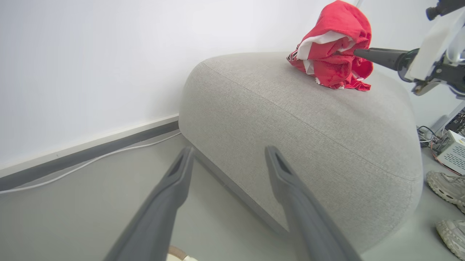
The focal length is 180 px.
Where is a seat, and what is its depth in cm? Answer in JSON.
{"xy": [291, 119], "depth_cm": 32.8}
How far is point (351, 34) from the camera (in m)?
0.299
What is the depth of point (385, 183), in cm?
26.1
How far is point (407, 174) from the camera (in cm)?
26.5
